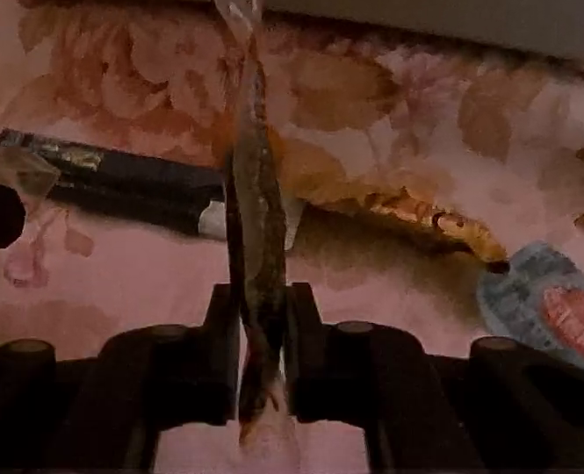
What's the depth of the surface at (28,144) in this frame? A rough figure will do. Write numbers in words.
Twelve inches.

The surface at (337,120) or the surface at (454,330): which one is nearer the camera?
The surface at (454,330).

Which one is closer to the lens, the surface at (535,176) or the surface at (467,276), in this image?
The surface at (467,276).

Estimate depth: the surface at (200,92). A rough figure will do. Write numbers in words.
Thirteen inches.

